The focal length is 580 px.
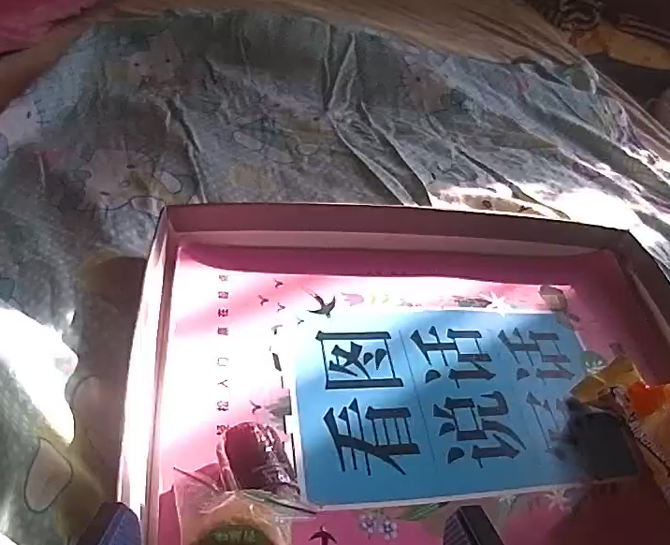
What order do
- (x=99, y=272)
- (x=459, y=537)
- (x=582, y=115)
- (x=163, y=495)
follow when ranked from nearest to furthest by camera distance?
(x=459, y=537), (x=163, y=495), (x=99, y=272), (x=582, y=115)

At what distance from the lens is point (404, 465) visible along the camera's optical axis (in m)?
0.233

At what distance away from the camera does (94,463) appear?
20.2cm

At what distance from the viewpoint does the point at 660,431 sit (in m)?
0.219

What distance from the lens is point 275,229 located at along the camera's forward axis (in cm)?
32.9

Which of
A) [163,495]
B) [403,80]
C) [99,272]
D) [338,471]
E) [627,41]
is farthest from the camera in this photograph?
[627,41]

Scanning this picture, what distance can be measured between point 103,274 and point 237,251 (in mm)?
76

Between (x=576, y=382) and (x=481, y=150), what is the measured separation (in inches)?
11.31

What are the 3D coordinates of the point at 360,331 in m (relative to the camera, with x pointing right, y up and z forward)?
(0.013, -0.030, 0.293)

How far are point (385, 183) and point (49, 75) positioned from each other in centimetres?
33.1

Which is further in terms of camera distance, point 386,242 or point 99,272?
point 386,242

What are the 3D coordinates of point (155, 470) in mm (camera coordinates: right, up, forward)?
(-72, -79, 215)

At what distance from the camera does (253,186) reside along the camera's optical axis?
39.4 cm

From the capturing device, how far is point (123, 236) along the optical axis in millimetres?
322

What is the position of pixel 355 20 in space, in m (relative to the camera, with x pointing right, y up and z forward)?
(0.034, 0.378, 0.807)

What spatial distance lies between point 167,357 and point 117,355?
0.079 ft

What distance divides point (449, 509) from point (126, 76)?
498mm

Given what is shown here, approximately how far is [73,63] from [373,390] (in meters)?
0.454

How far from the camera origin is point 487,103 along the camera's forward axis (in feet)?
1.937

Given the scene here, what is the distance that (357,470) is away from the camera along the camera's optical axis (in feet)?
0.751

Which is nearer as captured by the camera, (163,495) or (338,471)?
(163,495)

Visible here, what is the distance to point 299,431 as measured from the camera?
0.241m

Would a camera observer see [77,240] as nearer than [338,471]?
No
